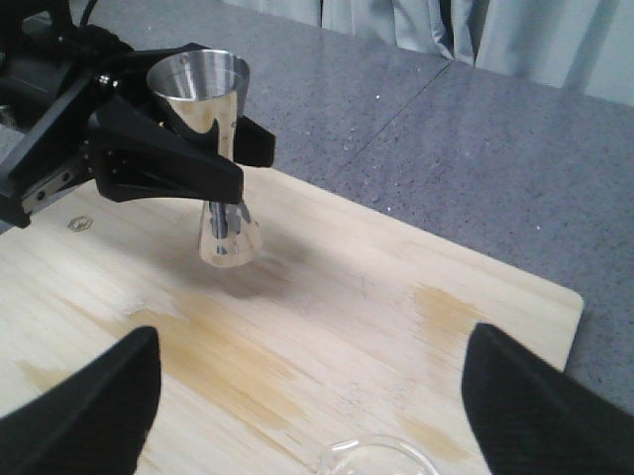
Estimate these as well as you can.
lateral correction for the tall shiny steel hourglass-shaped jigger at (x=210, y=129): left 0.049 m
the tall shiny steel hourglass-shaped jigger at (x=210, y=129) offset from the fingertips along pointing direction: 0.125 m
up/down move to align with the tall shiny steel hourglass-shaped jigger at (x=210, y=129) (tool frame): up 0.035 m
